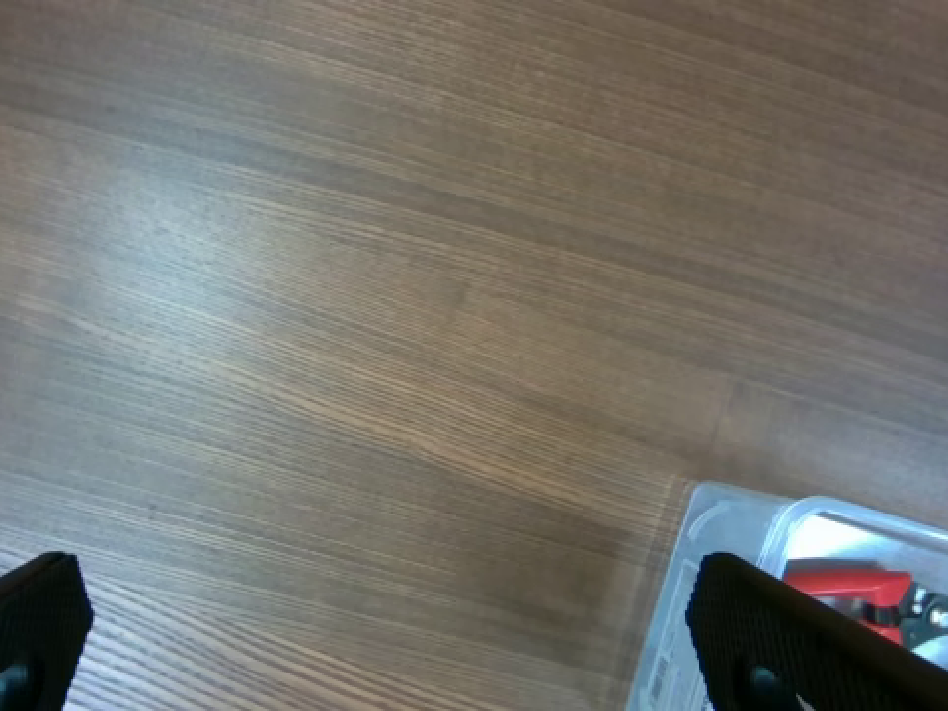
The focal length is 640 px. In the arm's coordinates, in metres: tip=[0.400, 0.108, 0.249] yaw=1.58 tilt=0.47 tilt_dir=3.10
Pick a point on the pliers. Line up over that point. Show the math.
Pliers: pixel (909, 613)
Spot straight below the gripper: (380, 424)
Offset right in the image: about 0.299 m
Offset up in the image: about -0.102 m
Image right, in the arm's axes = (cos(yaw), sin(yaw)) = (cos(1.58), sin(1.58)) = (-0.009, 1.000)
Image up, in the arm's axes = (-sin(yaw), cos(yaw)) = (-1.000, -0.009)
Move = offset right * image right + offset up * image up = 0.299 * (-0.009, 1.000) + (-0.102) * (-1.000, -0.009) = (0.099, 0.300) m
Target = tip + move = (0.400, 0.108) + (0.099, 0.300) = (0.499, 0.408) m
Distance to move = sqrt(0.099^2 + 0.300^2) = 0.316 m
Already lined up (within 0.02 m)? 0.316 >= 0.02, so no
